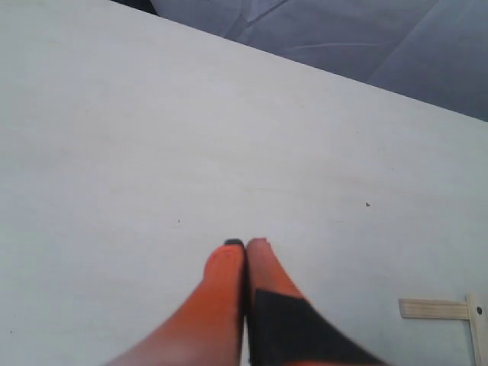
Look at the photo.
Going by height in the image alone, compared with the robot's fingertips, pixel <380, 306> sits lower.
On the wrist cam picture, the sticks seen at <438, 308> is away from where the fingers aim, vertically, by 21.0 centimetres down.
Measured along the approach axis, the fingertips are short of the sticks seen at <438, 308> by 22.2 centimetres.
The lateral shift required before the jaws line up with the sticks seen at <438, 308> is 20.5 centimetres right.
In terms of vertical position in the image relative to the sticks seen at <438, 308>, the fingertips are further up.
